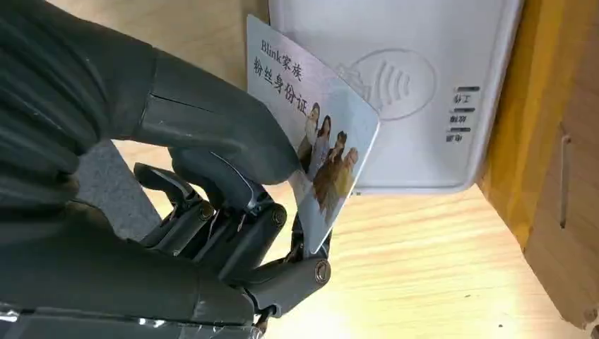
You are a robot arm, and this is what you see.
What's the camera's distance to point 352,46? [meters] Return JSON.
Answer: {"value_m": 0.140}
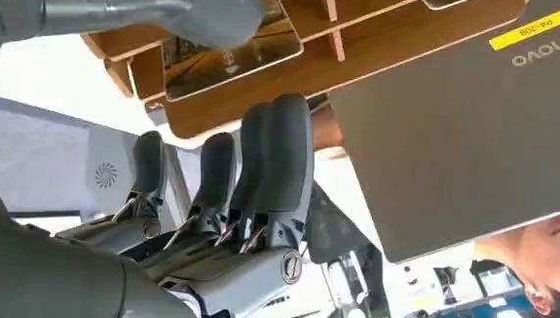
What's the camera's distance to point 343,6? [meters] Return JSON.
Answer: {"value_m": 0.200}
